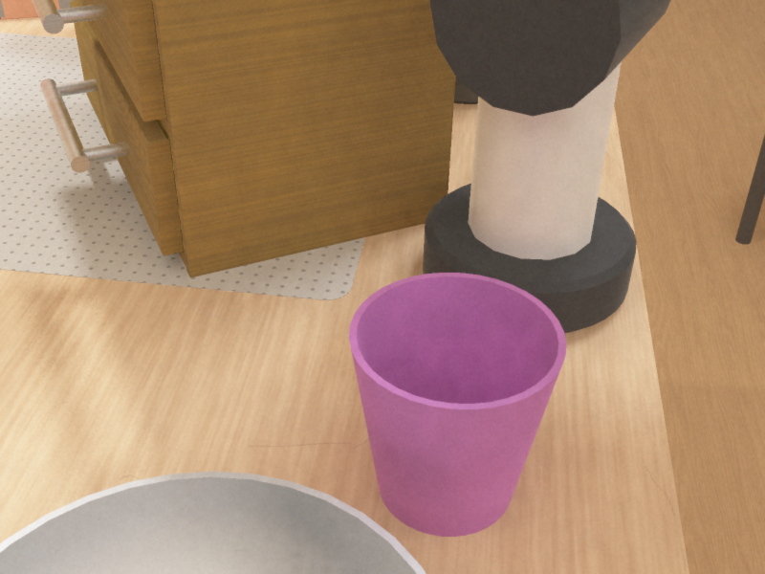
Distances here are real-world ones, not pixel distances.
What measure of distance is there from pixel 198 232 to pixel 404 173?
0.13m

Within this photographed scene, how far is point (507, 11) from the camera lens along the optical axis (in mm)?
420

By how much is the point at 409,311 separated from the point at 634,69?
2.16m

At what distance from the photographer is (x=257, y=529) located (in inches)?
14.28

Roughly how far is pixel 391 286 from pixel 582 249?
157 millimetres

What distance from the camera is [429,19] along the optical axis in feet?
1.70

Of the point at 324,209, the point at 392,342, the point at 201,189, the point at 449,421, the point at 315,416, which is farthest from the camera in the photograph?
the point at 324,209

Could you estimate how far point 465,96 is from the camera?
729 millimetres

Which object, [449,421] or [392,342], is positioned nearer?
[449,421]

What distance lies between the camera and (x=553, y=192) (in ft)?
1.57

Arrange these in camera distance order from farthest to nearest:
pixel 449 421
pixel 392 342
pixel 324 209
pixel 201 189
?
pixel 324 209
pixel 201 189
pixel 392 342
pixel 449 421

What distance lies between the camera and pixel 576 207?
0.49m

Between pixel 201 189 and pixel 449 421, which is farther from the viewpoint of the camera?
pixel 201 189

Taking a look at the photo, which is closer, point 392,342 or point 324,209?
point 392,342

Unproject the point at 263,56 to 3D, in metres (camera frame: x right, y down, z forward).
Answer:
(-0.061, -0.118, 0.488)

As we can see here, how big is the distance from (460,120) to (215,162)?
26.1 cm

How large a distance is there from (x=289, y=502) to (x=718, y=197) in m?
1.70

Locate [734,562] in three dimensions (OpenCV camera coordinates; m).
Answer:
(0.434, 0.338, 1.169)

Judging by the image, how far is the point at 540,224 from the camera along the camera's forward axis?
1.610 ft

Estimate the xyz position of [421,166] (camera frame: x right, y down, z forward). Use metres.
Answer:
(0.023, -0.072, 0.570)

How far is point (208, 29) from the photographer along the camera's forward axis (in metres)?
0.47

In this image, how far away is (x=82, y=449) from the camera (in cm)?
43.4

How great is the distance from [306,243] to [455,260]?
10.5cm
